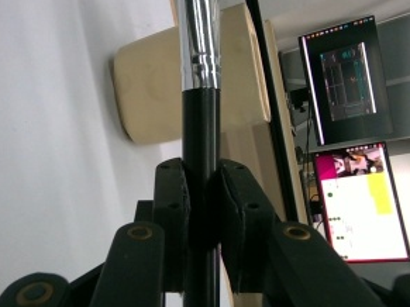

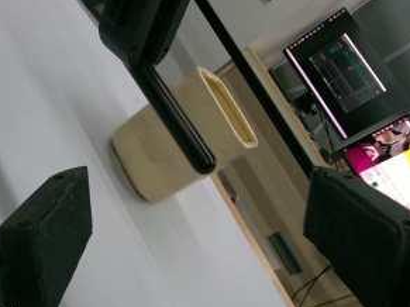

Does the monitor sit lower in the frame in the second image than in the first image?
no
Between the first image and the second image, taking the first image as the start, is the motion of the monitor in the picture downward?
no
